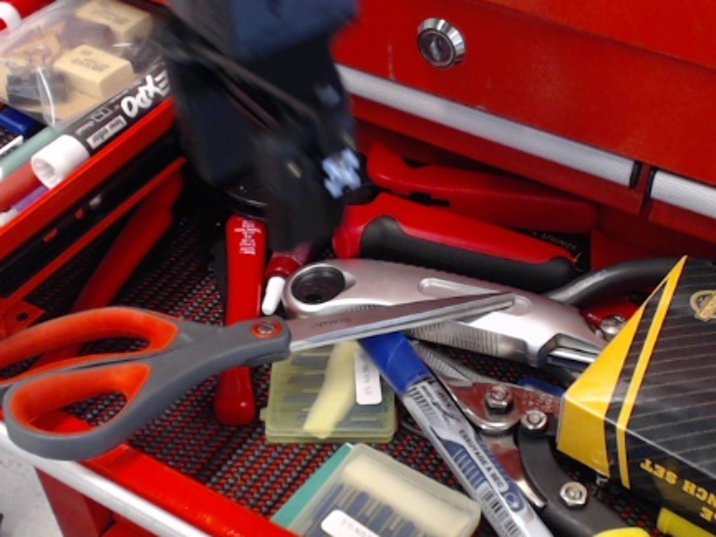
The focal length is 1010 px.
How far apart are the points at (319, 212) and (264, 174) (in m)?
0.028
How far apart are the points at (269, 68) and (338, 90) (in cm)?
2.3
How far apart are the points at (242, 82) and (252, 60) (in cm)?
2.5
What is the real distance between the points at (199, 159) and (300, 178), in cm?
7.5
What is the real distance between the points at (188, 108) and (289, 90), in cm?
7.2
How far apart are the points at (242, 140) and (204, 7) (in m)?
0.079
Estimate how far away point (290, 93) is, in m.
0.286
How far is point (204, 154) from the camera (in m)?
0.362
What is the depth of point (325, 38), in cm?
30.4
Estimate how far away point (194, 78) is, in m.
0.339
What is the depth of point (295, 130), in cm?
29.6
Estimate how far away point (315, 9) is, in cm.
30.1
